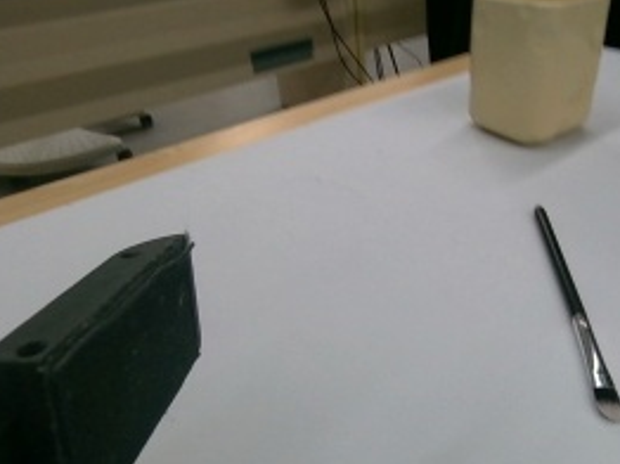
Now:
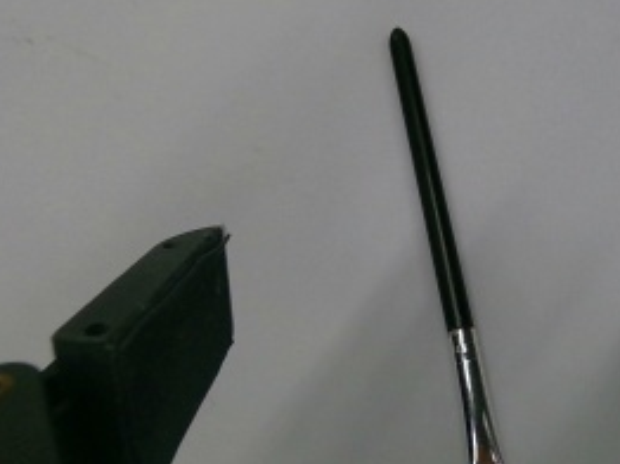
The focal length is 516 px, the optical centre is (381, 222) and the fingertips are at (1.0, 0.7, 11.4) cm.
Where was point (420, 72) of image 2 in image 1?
[553, 227]
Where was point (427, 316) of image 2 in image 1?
[550, 317]
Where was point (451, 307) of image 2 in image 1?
[573, 303]
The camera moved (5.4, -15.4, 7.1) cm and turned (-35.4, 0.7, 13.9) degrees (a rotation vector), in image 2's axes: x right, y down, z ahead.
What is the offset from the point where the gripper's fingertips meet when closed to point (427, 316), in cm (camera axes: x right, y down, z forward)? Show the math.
In image 1: (550, 317)
Lens distortion: small
With the camera's turn undone = (550, 317) rotated by (35.4, -0.7, -13.9) degrees = (539, -65)
Disparity in y = -65 - 316 = -381 px
Pixels from centre = -65 - 222 = -287 px
Depth = (focal length * move down - pixels from centre * move ahead) / disparity = (516 * (-15.4) - (-287) * 7.1) / (-381) = (-7946.4 - (-2037.7)) / (-381) = -5908.7 / (-381) = 15.5 cm
Right of the camera = (x - centre x) * depth / focal length = (427 - 381) * 15.5 / 516 = 1.4 cm
Down from the camera = (y - centre y) * depth / focal length = (316 - 222) * 15.5 / 516 = 2.8 cm
Offset = (right, down, depth) - fingertips = (1.4, 2.8, 15.5) - (1.0, 0.7, 11.4) = (0.4, 2.1, 4.1) cm
If I closed now, would that point be between the fingertips? no
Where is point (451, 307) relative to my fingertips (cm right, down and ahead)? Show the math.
In image 1: (573, 303)
Lens distortion: small
With the camera's turn undone = (573, 303) rotated by (35.4, -0.7, -13.9) degrees = (564, -90)
Disparity in y = -90 - 307 = -397 px
Pixels from centre = -90 - 222 = -312 px
Depth = (focal length * move down - pixels from centre * move ahead) / disparity = (516 * (-15.4) - (-312) * 7.1) / (-397) = (-7946.4 - (-2215.2)) / (-397) = -5731.2 / (-397) = 14.4 cm
Right of the camera = (x - centre x) * depth / focal length = (451 - 381) * 14.4 / 516 = 2.0 cm
Down from the camera = (y - centre y) * depth / focal length = (307 - 222) * 14.4 / 516 = 2.4 cm
Offset = (right, down, depth) - fingertips = (2.0, 2.4, 14.4) - (1.0, 0.7, 11.4) = (1.0, 1.7, 3.0) cm
If I closed now, would that point be between the fingertips? no
